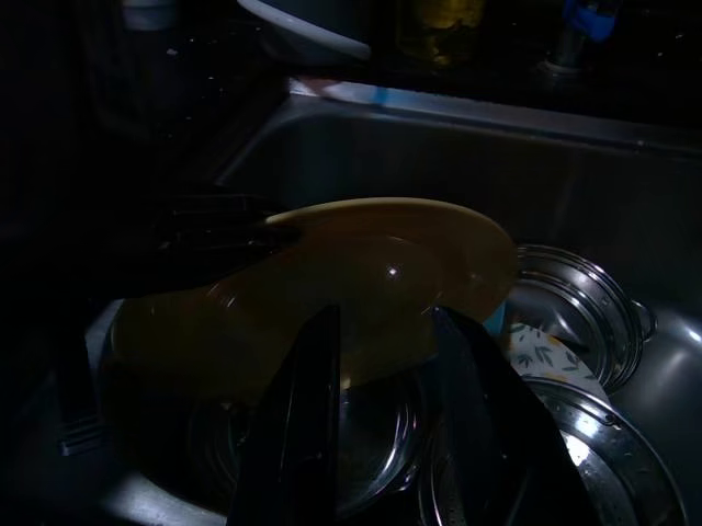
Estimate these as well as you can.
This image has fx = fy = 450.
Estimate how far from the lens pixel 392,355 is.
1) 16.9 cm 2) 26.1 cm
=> 2) 26.1 cm
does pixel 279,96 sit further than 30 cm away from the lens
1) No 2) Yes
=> 2) Yes
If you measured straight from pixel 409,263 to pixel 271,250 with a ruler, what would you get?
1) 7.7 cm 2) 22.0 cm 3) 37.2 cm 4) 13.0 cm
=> 1) 7.7 cm
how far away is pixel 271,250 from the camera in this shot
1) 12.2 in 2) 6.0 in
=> 2) 6.0 in
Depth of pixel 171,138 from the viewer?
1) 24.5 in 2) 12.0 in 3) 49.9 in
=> 2) 12.0 in
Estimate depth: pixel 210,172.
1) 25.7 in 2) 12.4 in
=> 2) 12.4 in
